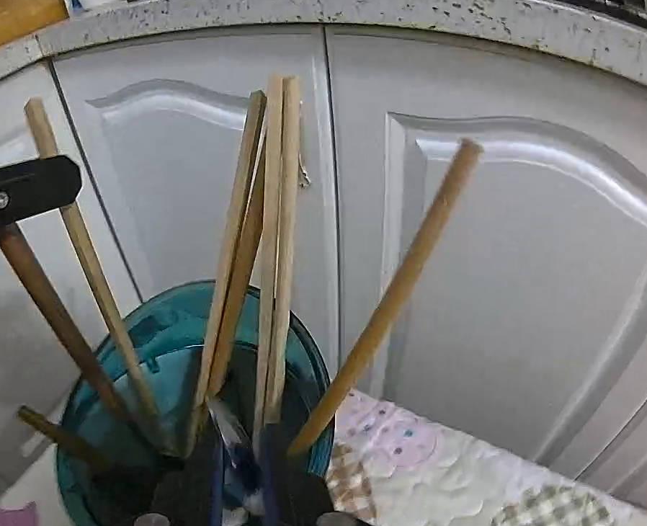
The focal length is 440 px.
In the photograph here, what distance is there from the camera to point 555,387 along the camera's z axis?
1.641 ft

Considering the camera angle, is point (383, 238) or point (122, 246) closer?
point (383, 238)

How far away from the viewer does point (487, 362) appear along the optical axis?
0.539 m

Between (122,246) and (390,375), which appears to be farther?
(122,246)

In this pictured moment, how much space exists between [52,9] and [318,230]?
30.73 inches

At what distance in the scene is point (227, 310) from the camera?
18.8 cm

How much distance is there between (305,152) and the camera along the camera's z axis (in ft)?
1.559

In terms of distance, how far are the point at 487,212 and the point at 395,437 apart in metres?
0.246

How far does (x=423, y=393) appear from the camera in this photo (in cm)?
63.5

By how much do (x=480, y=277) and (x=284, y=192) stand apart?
36.3cm

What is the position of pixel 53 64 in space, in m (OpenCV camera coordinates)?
(-0.388, -0.323, 0.540)

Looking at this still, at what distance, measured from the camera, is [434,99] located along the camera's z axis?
0.379 metres

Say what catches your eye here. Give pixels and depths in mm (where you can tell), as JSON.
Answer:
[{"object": "teal utensil cup", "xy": [152, 333], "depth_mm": 197}, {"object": "spoon", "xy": [231, 434]}]

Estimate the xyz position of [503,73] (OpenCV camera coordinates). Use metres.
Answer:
(0.158, -0.162, 0.332)

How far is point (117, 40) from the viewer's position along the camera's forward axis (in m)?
0.472

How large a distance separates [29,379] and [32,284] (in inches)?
26.49

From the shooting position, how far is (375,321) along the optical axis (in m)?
0.124

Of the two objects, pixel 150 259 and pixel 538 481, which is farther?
pixel 150 259
